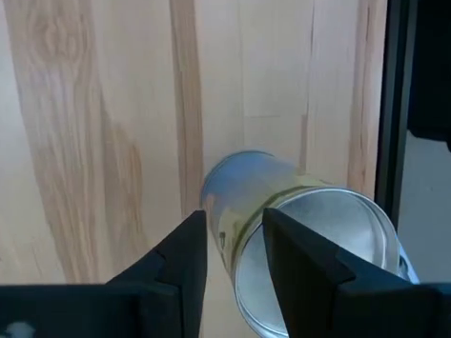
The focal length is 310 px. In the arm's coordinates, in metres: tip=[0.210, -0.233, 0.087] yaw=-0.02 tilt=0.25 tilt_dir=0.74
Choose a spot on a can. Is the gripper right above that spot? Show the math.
Can: pixel (254, 182)
Spot straight below the gripper: (196, 174)
Error right in the picture ≈ 0.017 m
Error up in the picture ≈ 0.007 m, ignoring height (the point only appears below the landing spot because of the viewpoint)
Picture right, in the arm's axes = (cos(yaw), sin(yaw)) = (cos(-0.02), sin(-0.02)) = (1.000, -0.020)
Picture up, in the arm's axes = (-sin(yaw), cos(yaw)) = (0.020, 1.000)
Move = error right × picture right + error up × picture up = 0.017 × (1.000, -0.020) + 0.007 × (0.020, 1.000) = (0.017, 0.007) m
Goal = tip + move = (0.210, -0.233) + (0.017, 0.007) = (0.227, -0.226) m
Distance to move = √(0.017² + 0.007²) = 0.018 m
Lined up (within 0.02 m)? 0.018 < 0.02, so yes
